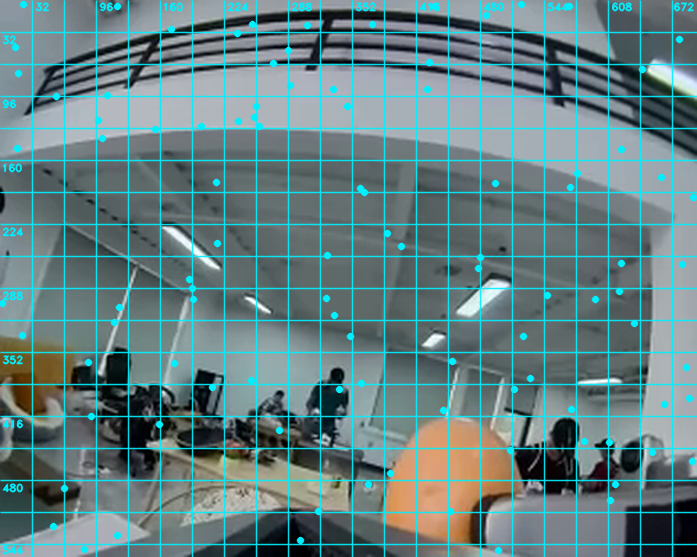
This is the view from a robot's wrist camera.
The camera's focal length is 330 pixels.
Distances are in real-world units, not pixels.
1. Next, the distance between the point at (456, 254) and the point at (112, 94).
2.80 meters.
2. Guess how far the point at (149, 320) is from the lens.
4.78 meters.
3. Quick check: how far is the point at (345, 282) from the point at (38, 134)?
3.70 meters.
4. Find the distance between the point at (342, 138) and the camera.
1.65 meters.
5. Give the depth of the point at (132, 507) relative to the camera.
1.88 meters.
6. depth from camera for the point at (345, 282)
4.51 meters.
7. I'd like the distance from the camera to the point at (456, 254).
2.62 meters.
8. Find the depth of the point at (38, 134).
1.98 meters.
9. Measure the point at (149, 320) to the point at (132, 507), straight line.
3.48 meters.
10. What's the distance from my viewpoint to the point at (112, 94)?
1.99 meters.
